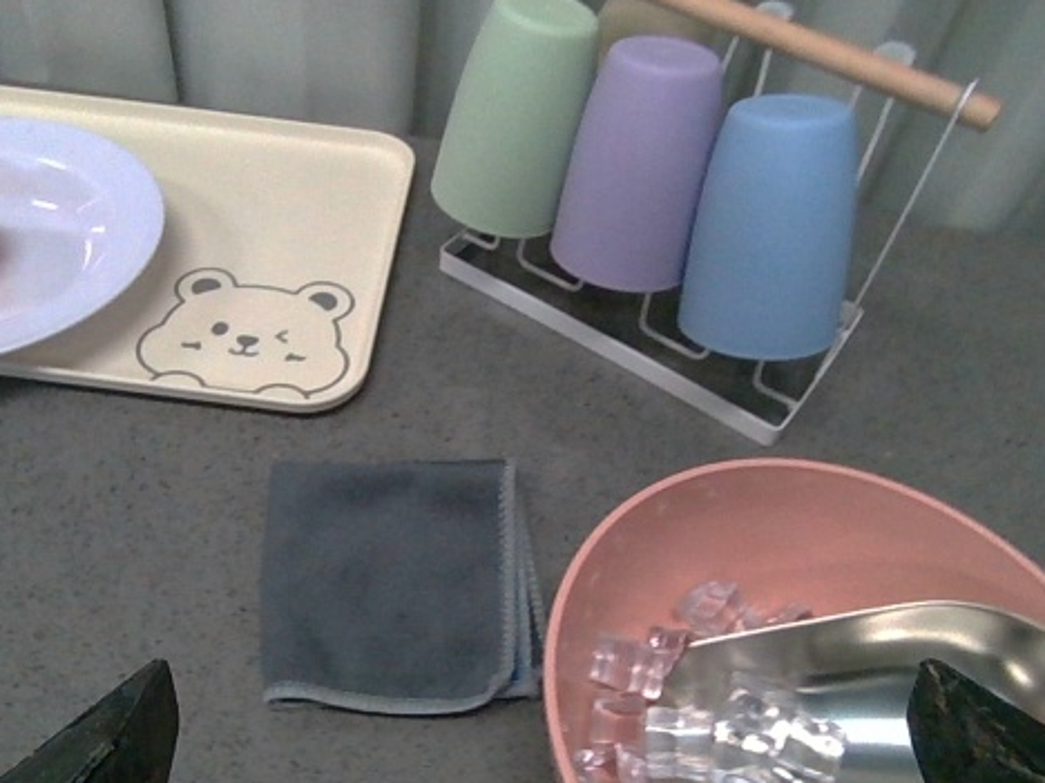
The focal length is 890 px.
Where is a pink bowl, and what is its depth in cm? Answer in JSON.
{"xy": [829, 538], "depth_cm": 35.7}
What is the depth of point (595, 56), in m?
0.433
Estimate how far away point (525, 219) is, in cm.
48.0
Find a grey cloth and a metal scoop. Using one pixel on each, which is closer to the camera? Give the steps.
Grey cloth: at (400, 607), depth: about 39.0 cm
Metal scoop: at (847, 663), depth: about 31.9 cm
Compare the depths: 31.9 < 39.0
Answer: metal scoop
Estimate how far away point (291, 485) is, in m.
0.429
